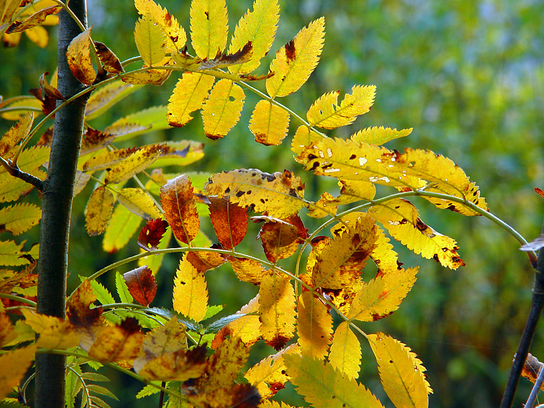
* **the orange leaf seen at [180, 208] major axis length:** 3.4 centimetres
* **length (the yellow leaflet with brown blotch seen at [260, 190]):** 4.7 centimetres
* **the orange leaf seen at [180, 208] depth estimate:** 30.7 centimetres
* **the orange leaf seen at [180, 208] breadth:** 1.6 centimetres
* **the sunlit leaf seen at [296, 60] grip opening:** 2.1 centimetres
* **the orange leaf seen at [180, 208] to the yellow leaflet with brown blotch seen at [260, 190] straight line:** 4.3 centimetres
* **object width the yellow leaflet with brown blotch seen at [260, 190]:** 2.0 centimetres
